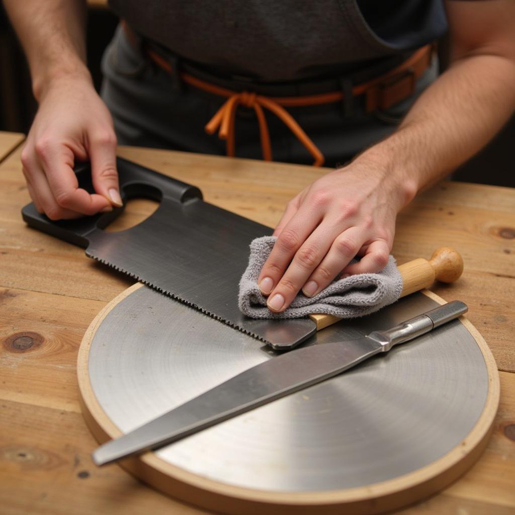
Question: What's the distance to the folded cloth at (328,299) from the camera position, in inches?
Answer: 33.9 inches.

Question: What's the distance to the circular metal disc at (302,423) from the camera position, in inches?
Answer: 30.3 inches.

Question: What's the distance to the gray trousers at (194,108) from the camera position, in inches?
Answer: 47.8 inches.

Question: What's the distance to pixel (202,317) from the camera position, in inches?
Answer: 34.2 inches.

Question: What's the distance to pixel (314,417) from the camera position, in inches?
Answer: 30.5 inches.

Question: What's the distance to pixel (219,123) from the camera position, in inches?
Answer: 45.3 inches.

